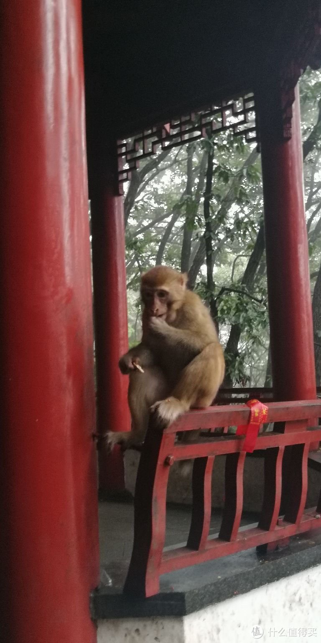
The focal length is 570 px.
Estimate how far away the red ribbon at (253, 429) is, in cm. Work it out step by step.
Edge pixels: (261, 402), (242, 450)
Actual size ≈ 23.8 cm
Size in the image = √((261 - 242)² + (450 - 402)²) = 52 px
Depth = focal length × actual size / size in the image = 570 × 23.8 / 52 = 260.9 cm
